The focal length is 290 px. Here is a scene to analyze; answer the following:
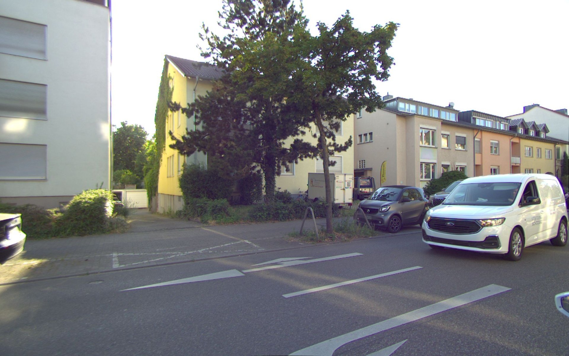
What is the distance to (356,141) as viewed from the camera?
1232 inches

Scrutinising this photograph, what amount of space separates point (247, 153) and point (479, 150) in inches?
1334

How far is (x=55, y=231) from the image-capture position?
8521 mm

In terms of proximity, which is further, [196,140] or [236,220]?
[196,140]

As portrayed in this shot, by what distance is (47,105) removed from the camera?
14184mm

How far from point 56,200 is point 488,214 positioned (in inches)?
696

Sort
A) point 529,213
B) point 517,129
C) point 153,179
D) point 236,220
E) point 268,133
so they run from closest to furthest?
point 529,213
point 236,220
point 268,133
point 153,179
point 517,129

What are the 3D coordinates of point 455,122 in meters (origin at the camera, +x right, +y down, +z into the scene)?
(17.81, -5.89, 30.76)

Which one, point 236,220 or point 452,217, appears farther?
point 236,220

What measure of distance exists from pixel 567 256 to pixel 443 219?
2.29 metres

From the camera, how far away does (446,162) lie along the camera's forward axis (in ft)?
103

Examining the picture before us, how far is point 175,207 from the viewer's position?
64.1ft

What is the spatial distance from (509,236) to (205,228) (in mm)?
8243

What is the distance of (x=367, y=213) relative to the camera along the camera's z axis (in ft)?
33.8

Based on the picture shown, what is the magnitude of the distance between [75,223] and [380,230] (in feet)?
31.4

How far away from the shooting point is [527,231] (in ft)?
21.2

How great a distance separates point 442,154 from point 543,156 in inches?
1001

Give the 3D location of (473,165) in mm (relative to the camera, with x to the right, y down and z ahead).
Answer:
(22442, -1721, 35051)

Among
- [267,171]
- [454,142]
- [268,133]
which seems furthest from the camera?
[454,142]

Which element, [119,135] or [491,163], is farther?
[119,135]

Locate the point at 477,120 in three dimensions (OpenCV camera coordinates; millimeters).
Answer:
(23659, -7159, 36199)

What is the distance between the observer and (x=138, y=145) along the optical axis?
209 ft

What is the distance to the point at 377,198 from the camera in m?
10.4
